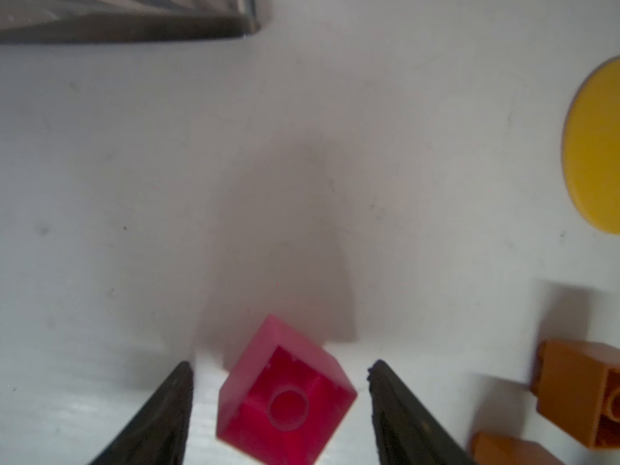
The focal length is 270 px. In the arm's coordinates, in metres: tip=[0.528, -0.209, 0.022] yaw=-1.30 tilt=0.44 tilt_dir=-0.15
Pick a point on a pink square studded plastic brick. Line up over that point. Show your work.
Pink square studded plastic brick: pixel (288, 391)
Where the gripper would land: (278, 376)
Offset right in the image ~ 0.001 m
Offset up in the image ~ 0.003 m
Image right, in the arm's axes = (cos(yaw), sin(yaw)) = (cos(-1.30), sin(-1.30)) = (0.267, -0.964)
Image up, in the arm's axes = (-sin(yaw), cos(yaw)) = (0.964, 0.267)
Move = offset right * image right + offset up * image up = 0.001 * (0.267, -0.964) + 0.003 * (0.964, 0.267) = (0.003, 0.000) m
New position = tip + move = (0.528, -0.209) + (0.003, 0.000) = (0.531, -0.209) m
Distance to move = sqrt(0.003**2 + 0.000**2) = 0.003 m
Lined up to begin with (within 0.02 m)? 0.003 < 0.02, so yes
